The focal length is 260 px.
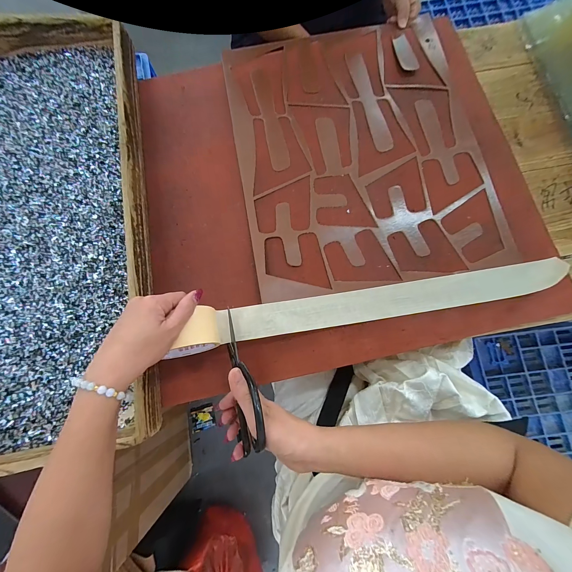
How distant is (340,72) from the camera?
49.0cm

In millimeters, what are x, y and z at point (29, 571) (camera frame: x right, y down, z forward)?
(-220, 245, 224)

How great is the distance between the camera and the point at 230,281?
1.392 ft

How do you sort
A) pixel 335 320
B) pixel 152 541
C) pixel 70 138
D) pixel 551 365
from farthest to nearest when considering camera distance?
1. pixel 152 541
2. pixel 551 365
3. pixel 70 138
4. pixel 335 320

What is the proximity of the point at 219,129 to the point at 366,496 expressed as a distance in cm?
57.1

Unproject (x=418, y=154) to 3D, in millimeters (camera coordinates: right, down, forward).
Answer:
(228, -226, 450)

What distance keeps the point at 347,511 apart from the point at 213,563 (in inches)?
34.49

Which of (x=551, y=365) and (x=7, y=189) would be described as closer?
(x=7, y=189)

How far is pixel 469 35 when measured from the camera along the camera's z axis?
50.1cm

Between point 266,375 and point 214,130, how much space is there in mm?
438

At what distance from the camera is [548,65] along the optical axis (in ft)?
1.620

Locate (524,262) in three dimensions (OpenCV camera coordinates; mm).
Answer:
(377, -37, 412)

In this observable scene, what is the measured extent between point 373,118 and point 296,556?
596 millimetres

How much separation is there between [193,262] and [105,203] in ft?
0.564

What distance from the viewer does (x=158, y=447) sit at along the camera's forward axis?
80.7cm

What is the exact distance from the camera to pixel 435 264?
419 mm

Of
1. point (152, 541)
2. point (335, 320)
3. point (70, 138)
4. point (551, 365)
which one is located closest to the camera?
point (335, 320)

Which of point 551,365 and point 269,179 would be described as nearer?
point 269,179

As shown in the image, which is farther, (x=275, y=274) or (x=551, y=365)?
(x=551, y=365)

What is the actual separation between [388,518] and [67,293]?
48.7 centimetres

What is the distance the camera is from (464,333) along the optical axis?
0.400m

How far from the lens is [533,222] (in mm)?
424

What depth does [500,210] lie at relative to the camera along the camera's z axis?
428mm
